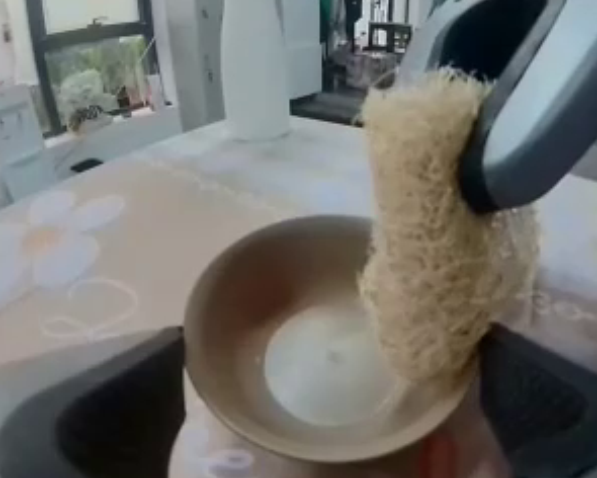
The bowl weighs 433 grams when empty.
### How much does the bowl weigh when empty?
The bowl weighs 433 grams when empty.

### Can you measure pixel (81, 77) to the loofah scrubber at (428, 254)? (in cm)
It's about 266.6 cm.

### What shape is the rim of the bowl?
Round

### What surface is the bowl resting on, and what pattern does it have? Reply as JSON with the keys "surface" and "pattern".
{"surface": "table", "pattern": "floral"}

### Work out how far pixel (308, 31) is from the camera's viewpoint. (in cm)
The camera is 244.8 cm from pixel (308, 31).

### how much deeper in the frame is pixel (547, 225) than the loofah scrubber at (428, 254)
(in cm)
Depth difference is 12.1 cm.

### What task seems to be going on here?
Cleaning a bowl with a scrubber

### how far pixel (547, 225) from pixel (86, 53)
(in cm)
I get 279.1 cm.

